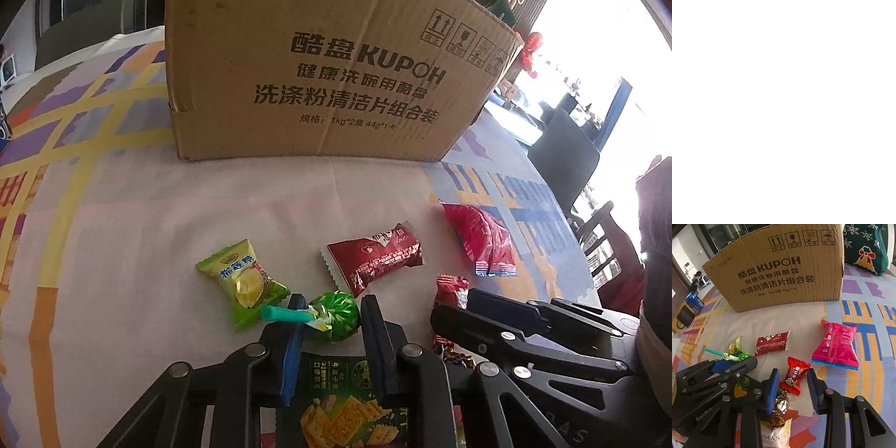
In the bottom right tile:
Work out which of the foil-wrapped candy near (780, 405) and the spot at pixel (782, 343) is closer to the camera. foil-wrapped candy near (780, 405)
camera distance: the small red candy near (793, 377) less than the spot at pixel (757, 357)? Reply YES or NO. YES
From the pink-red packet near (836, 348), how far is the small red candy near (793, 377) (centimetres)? 5.8
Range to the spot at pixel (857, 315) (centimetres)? 14.7
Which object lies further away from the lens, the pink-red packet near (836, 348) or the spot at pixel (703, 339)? spot at pixel (703, 339)
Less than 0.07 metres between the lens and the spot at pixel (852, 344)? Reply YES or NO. NO
